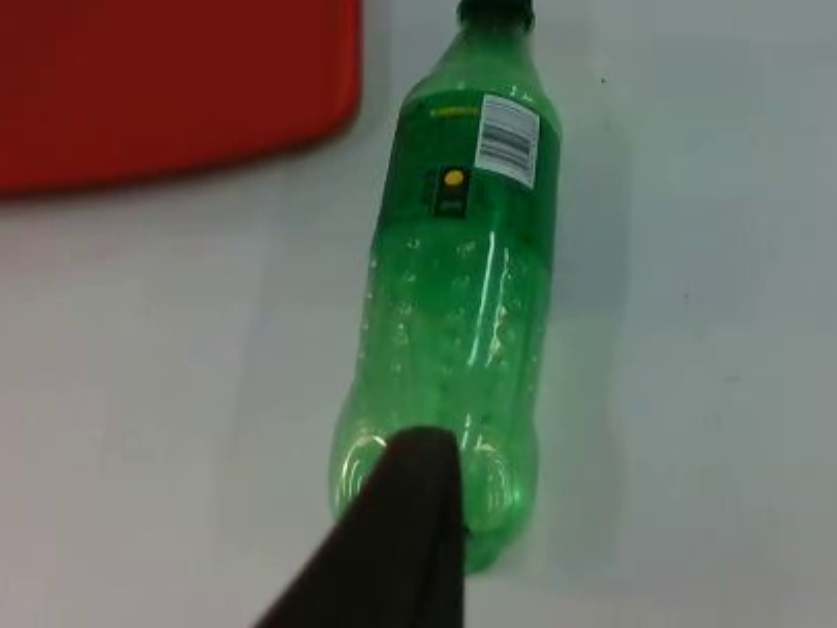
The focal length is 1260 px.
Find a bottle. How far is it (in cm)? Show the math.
Pixel: (466, 230)
Endpoints: (372, 248), (548, 282)
Size in the image = sqrt((548 - 372)^2 + (282 - 248)^2) = 179 px
Actual size ≈ 6.0 cm
Depth = focal length * actual size / size in the image = 1260 * 6.0 / 179 = 42.2 cm
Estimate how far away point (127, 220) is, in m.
0.493
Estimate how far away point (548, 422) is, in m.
0.431
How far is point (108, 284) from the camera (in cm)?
47.4
